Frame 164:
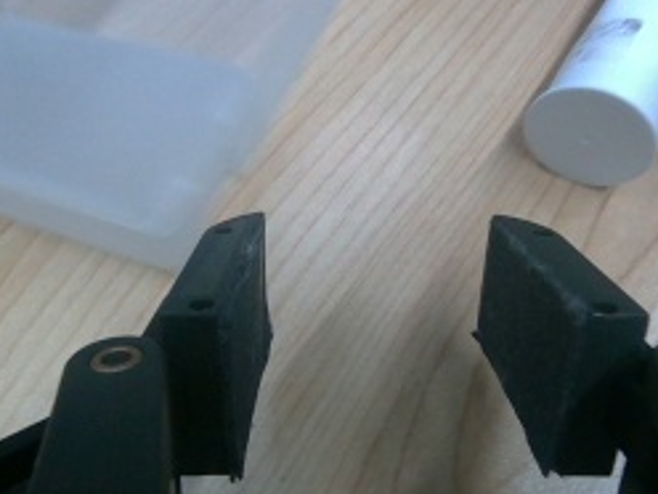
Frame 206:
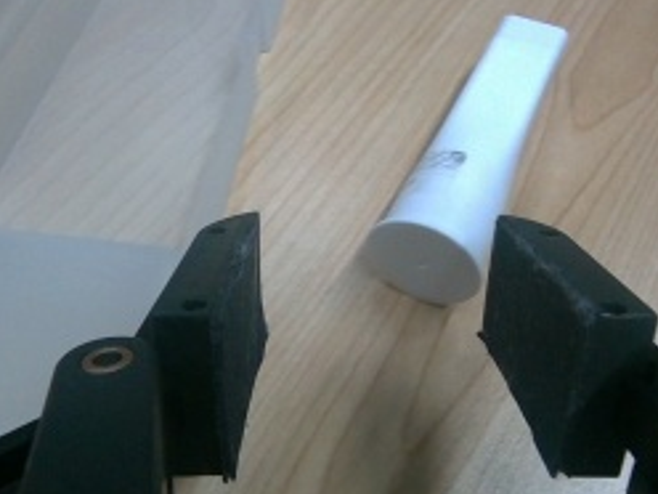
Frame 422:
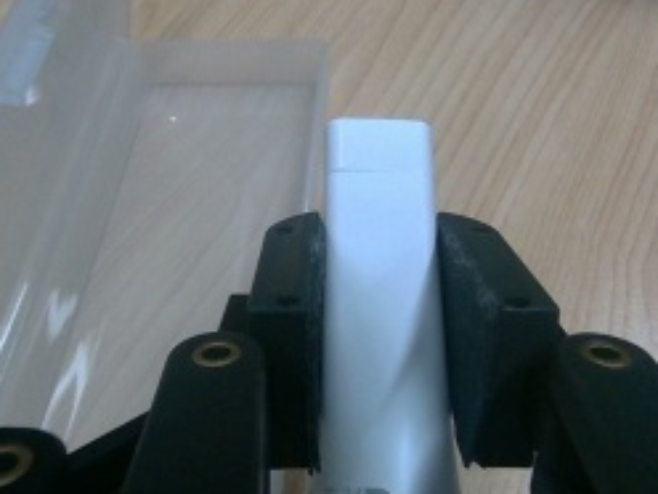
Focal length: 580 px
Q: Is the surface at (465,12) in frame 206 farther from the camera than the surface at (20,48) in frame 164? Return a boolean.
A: true
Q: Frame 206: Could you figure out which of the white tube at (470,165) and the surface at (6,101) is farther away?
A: the surface at (6,101)
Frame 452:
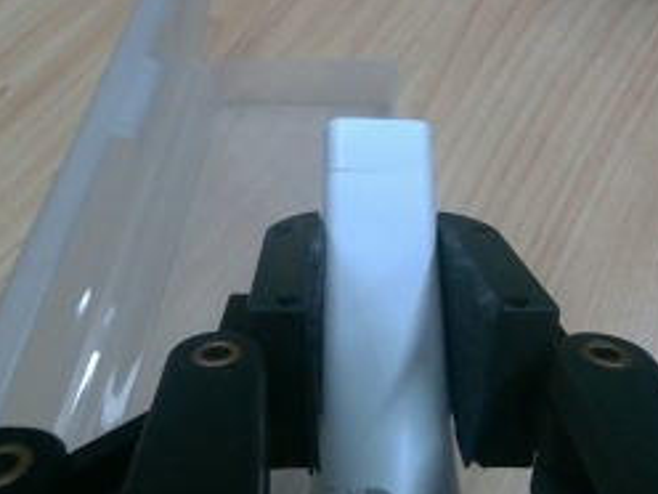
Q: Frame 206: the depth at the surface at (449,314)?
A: 13.7cm
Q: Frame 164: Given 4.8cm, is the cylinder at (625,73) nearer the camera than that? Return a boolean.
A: false
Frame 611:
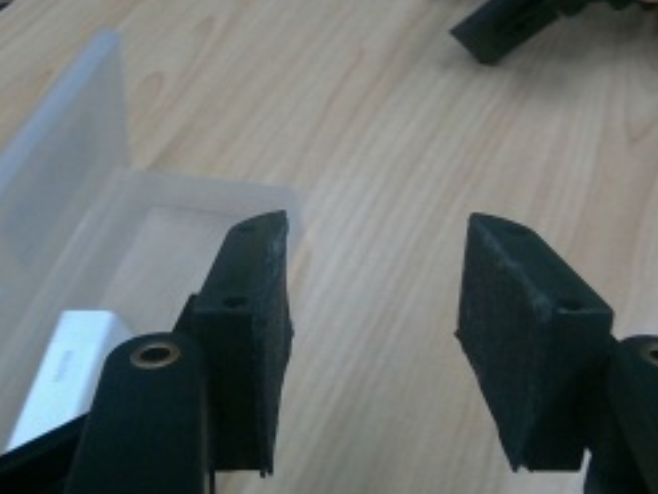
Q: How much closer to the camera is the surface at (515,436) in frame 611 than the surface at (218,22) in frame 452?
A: 17.0cm
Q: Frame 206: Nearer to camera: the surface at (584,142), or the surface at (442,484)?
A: the surface at (442,484)
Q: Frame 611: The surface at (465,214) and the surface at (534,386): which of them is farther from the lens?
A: the surface at (465,214)
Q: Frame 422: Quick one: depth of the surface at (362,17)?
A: 23.1cm
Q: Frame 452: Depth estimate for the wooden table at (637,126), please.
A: 19.8cm
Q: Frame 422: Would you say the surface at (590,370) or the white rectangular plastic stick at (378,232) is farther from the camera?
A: the white rectangular plastic stick at (378,232)
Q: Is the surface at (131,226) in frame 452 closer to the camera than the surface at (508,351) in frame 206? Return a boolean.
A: false
